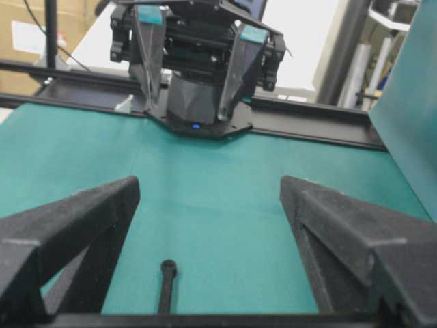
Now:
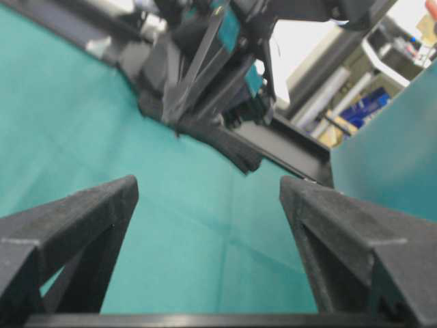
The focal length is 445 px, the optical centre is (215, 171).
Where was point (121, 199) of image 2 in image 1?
on the gripper
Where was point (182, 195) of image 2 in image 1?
[240, 195]
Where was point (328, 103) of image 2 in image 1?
[362, 83]
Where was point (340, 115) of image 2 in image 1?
[377, 88]
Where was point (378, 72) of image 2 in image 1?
[396, 32]
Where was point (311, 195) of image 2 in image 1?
on the gripper
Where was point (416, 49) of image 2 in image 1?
out of view
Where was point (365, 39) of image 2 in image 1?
[370, 8]
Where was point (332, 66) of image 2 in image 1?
[351, 45]
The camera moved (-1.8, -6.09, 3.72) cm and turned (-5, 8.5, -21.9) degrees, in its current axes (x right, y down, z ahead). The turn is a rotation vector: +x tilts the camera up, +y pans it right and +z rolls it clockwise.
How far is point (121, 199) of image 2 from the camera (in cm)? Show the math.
Same point in image 1: it moves with the camera, so can't triangulate
Depth by eye ≈ 13.6 cm
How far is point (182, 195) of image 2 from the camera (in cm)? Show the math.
Same point in image 1: (240, 195)
Lens distortion: small
With the camera's turn undone = (240, 195) rotated by (5, -8.5, 21.9) degrees = (172, 152)
Disparity in y = 152 - 195 = -43 px
Pixels from centre = 152 - 171 = -19 px
Depth = (focal length · move down - pixels from centre · move ahead) / disparity = (445 · (-6.09) - (-19) · 3.72) / (-43) = (-2710.05 - (-70.68)) / (-43) = -2639.37 / (-43) = 61.4 cm
